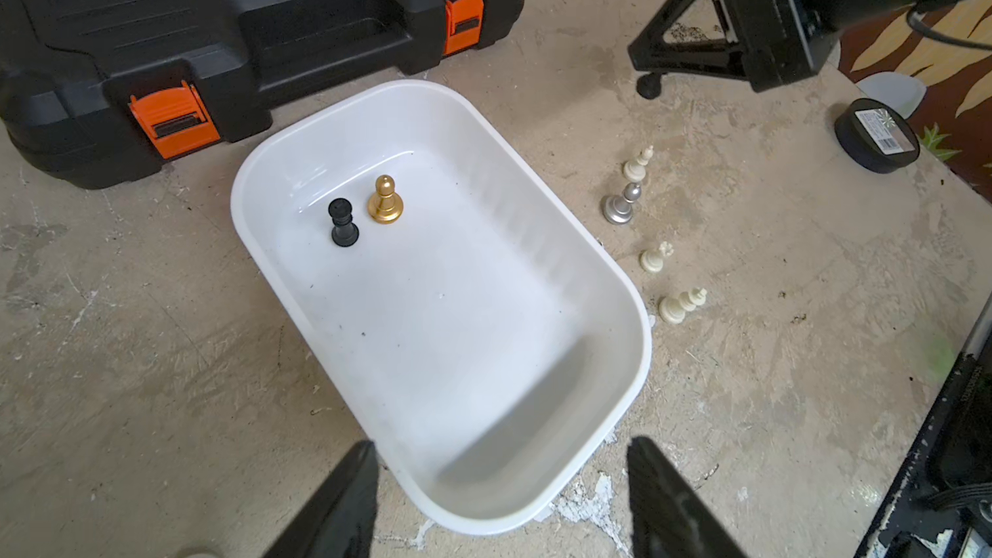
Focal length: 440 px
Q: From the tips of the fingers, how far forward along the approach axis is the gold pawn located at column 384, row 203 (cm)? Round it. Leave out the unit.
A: 22
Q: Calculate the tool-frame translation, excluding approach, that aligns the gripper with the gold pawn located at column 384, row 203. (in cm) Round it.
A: 9 to the left / 5 down
